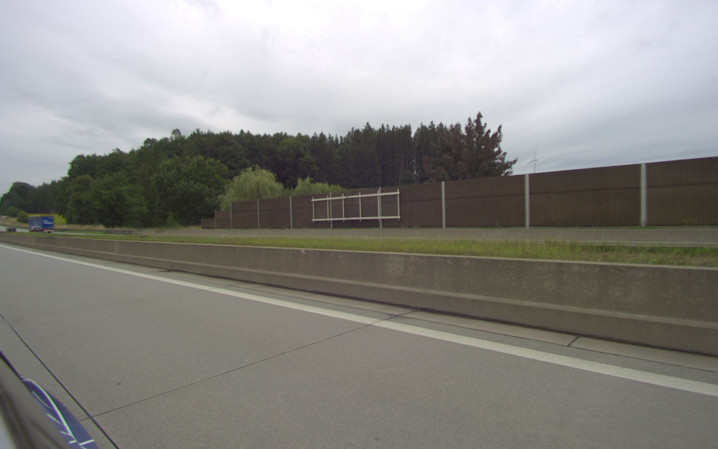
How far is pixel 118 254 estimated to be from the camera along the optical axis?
17250 millimetres

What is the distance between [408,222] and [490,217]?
6.62 metres

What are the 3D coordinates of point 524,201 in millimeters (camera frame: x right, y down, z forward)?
(10746, -1452, 24551)

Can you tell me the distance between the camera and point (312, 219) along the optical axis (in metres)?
37.6

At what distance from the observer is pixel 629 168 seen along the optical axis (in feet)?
68.8

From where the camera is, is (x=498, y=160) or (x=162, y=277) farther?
(x=498, y=160)

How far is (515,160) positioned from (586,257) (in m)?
28.4

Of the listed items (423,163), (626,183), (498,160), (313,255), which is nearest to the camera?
(313,255)

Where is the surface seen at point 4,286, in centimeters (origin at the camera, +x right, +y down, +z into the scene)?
(-958, 162, 998)

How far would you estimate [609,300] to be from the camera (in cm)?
497

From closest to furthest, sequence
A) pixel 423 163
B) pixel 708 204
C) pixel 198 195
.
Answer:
pixel 708 204 < pixel 423 163 < pixel 198 195

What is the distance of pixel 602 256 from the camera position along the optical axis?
17.9 feet

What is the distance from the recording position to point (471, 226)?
27.0 meters

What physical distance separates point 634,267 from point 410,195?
25421 millimetres

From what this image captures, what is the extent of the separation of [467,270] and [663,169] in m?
20.1

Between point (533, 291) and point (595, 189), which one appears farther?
point (595, 189)

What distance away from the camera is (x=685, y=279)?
451 centimetres

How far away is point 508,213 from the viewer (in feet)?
82.7

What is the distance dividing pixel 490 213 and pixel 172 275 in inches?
820

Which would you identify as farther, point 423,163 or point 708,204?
point 423,163

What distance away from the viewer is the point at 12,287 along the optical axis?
9.62 m

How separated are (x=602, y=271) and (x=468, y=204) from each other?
2247cm

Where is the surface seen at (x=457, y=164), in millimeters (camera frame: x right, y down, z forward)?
(8120, -4762, 31025)
